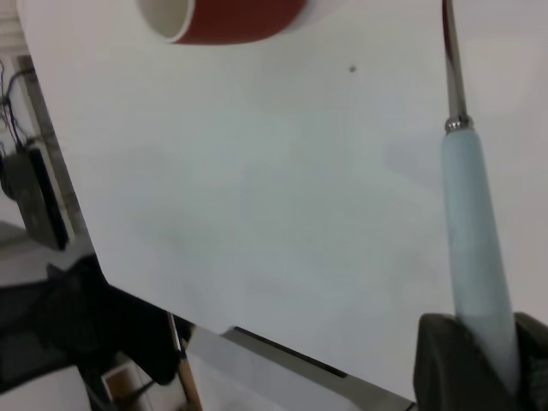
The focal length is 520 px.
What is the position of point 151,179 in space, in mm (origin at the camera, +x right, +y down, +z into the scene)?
(-140, -38, 624)

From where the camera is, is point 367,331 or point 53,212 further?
point 53,212

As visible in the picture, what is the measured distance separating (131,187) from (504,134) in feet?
1.700

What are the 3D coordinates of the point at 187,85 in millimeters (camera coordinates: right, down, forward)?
(-76, -117, 487)

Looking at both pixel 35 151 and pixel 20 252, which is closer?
pixel 35 151

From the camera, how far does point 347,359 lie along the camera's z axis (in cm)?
42.8

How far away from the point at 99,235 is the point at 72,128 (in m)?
0.183

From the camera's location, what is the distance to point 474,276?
4.53 inches

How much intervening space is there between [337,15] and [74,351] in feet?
7.643

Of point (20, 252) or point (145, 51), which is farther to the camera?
point (20, 252)

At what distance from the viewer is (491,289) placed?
0.113 metres

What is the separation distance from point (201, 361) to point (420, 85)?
4.428 ft

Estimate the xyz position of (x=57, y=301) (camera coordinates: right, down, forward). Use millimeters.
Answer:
(-924, 399, 2297)

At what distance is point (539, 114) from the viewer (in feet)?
0.801

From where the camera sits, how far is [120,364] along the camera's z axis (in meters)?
2.968

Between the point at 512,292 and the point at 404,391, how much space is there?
0.135 m

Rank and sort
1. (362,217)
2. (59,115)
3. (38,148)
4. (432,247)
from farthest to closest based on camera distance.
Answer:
(38,148), (59,115), (362,217), (432,247)

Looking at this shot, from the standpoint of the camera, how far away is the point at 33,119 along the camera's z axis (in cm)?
127.4

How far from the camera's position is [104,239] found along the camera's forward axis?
85.7 cm

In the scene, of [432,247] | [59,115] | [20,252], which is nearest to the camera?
[432,247]

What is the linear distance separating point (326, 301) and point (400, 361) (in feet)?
0.246

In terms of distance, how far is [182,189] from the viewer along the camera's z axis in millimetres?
567

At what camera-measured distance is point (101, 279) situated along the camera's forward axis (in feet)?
7.322
